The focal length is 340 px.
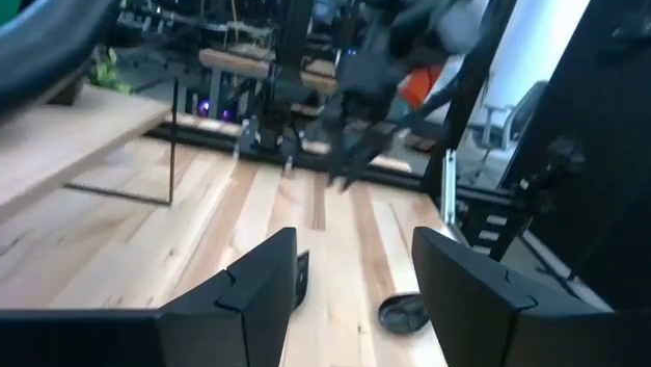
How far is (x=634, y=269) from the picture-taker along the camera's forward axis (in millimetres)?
1920

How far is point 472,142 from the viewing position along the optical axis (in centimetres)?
358.3

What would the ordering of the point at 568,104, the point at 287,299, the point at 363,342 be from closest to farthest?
1. the point at 287,299
2. the point at 363,342
3. the point at 568,104

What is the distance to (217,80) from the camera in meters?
2.06

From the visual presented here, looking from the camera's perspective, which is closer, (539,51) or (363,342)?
(363,342)

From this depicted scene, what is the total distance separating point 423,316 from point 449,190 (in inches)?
13.67

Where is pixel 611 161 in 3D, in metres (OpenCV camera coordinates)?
(1.855, -0.142, 2.157)

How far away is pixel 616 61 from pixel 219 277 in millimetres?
3011

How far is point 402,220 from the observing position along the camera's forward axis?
23.92 inches

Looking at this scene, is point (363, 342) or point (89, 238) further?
point (89, 238)

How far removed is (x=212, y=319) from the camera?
1.83 inches

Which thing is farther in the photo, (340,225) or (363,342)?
(340,225)

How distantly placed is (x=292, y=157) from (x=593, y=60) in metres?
2.74

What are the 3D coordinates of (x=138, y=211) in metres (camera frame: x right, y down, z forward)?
(-0.255, 0.038, 0.455)

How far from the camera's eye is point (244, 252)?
43.1 centimetres

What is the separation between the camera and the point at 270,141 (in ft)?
2.26

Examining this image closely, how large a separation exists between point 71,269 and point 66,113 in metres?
0.16

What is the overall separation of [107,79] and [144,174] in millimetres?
154

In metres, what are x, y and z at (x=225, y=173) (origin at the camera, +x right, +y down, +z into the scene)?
(-0.183, -0.019, 0.618)

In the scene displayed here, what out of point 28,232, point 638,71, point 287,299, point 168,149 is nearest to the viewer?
point 287,299

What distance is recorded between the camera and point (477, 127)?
3.57m

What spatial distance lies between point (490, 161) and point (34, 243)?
12.351 feet

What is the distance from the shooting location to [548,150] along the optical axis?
71.2 centimetres
